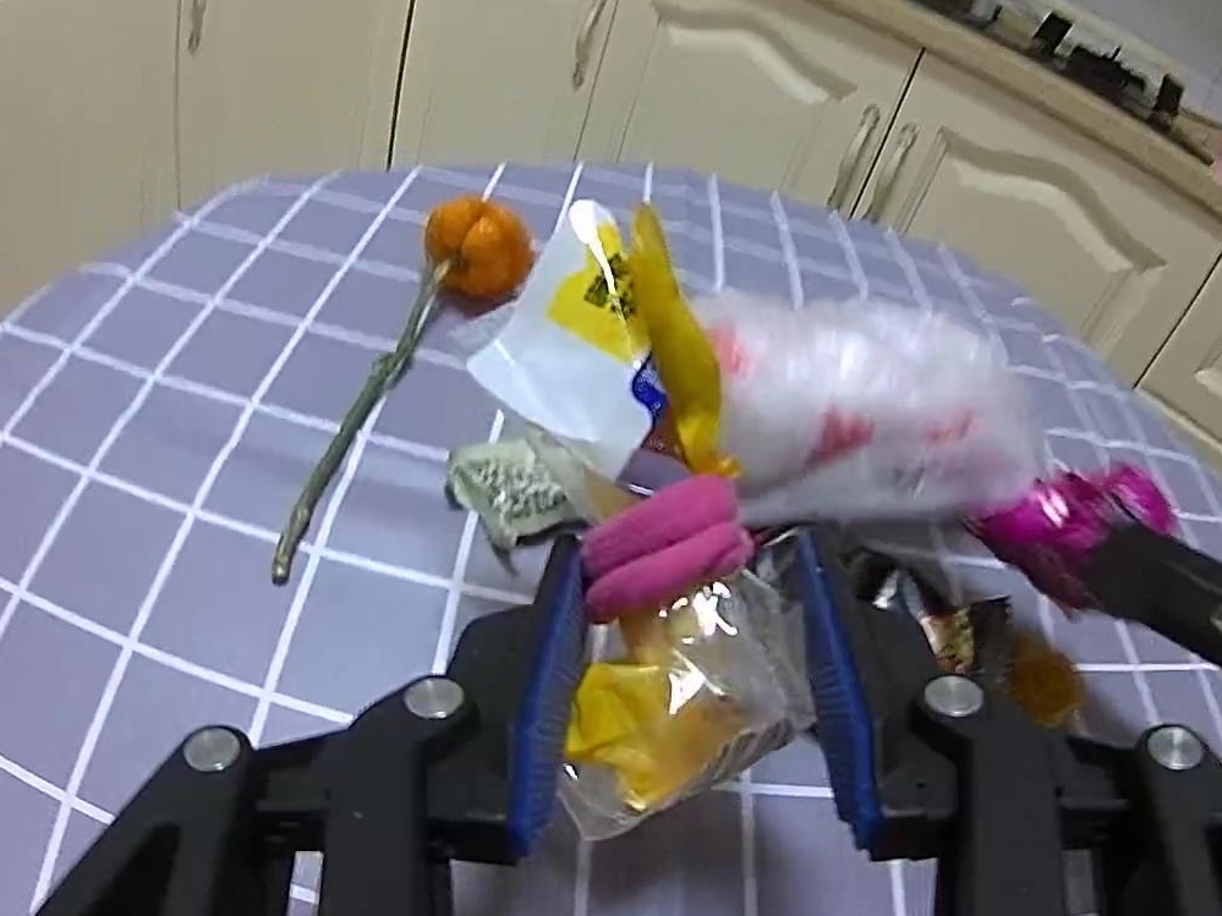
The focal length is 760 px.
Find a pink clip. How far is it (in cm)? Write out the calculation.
Pixel: (664, 546)
Endpoints: (583, 589), (737, 509)
Apparent span = √((737 − 583)² + (589 − 509)²) = 174 px
Real span ≈ 2.5 cm
Depth = focal length × real span ÷ apparent span = 760 × 2.5 ÷ 174 = 10.9 cm
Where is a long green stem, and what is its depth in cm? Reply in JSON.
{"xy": [374, 390], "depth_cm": 19.7}
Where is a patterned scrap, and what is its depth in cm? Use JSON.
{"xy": [511, 484], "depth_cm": 17.9}
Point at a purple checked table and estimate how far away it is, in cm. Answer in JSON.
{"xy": [71, 527], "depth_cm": 13.1}
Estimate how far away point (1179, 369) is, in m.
0.743
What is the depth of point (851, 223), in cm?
39.0
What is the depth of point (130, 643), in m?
0.119
